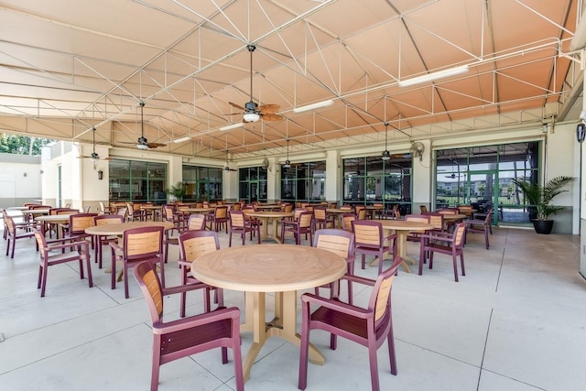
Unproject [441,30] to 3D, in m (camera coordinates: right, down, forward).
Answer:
(3.13, -3.47, 5.66)

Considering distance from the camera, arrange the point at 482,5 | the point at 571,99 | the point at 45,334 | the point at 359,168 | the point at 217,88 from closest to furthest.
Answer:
the point at 45,334 → the point at 482,5 → the point at 571,99 → the point at 217,88 → the point at 359,168

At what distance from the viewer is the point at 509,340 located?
95.0 inches

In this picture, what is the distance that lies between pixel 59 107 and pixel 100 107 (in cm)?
151

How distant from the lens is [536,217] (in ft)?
30.5

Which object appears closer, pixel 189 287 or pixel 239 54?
pixel 189 287

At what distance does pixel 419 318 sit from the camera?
9.20 feet

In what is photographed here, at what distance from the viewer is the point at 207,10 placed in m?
5.03

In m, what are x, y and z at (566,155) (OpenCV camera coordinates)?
(8.73, -1.29, 8.59)

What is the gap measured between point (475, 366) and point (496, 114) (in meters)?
10.8

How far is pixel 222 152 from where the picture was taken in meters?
18.2

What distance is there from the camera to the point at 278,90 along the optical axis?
8.91 m

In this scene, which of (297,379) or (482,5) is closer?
(297,379)

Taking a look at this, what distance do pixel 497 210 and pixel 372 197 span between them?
4.98m

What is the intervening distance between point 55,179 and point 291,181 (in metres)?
14.2

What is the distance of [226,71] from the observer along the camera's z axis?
7.59m

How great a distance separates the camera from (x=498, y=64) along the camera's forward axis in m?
6.82

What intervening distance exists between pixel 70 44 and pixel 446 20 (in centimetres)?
785

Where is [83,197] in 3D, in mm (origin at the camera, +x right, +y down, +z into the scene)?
(-9771, 86, 12547)

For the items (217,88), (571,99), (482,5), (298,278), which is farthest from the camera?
(217,88)

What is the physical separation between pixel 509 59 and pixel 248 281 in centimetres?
835

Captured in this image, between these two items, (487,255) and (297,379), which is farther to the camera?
(487,255)

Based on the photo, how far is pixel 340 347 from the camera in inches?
89.0
